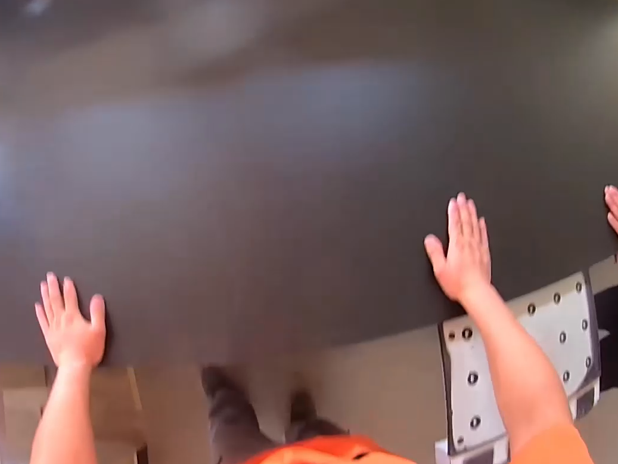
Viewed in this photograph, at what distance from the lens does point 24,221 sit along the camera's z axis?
0.86 meters

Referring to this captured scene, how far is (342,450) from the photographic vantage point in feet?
1.75

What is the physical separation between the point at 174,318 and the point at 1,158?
0.86 m

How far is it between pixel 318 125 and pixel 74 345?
105.2 cm

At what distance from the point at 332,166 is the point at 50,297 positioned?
987mm

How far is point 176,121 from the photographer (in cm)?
118.1

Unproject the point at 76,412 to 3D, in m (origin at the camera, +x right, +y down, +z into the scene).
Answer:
(-0.264, 0.232, 0.341)

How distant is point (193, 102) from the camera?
118.8 cm

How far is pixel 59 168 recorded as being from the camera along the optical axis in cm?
95.3

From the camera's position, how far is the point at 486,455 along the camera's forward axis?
0.49 meters

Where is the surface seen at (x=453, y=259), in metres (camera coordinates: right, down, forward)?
(0.233, 0.045, 0.549)

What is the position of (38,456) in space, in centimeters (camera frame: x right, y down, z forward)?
(-26.3, 25.5, 25.7)

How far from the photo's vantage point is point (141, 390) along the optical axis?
1.29m

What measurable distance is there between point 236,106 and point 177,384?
3.645ft

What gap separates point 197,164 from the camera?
1.25 meters

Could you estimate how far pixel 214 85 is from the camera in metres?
1.24

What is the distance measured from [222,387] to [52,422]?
110.6cm
